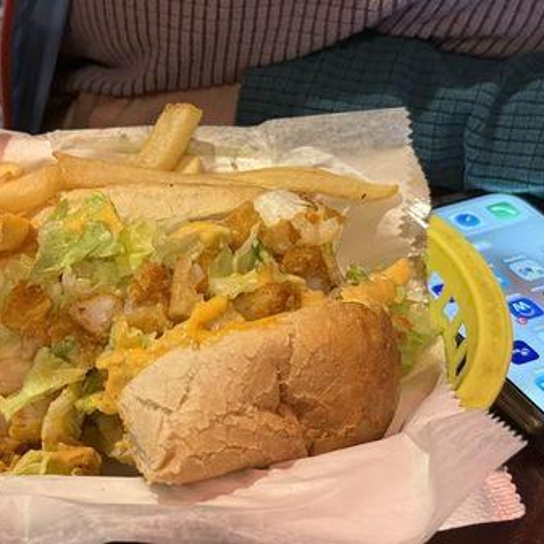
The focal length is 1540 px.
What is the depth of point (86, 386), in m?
0.427
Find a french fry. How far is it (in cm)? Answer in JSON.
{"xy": [251, 179], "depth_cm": 47.0}
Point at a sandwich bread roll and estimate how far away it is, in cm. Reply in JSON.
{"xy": [263, 393], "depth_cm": 39.2}
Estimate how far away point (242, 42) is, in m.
0.518
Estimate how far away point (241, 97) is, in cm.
53.1
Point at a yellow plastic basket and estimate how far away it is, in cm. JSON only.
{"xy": [443, 255], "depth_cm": 46.9}
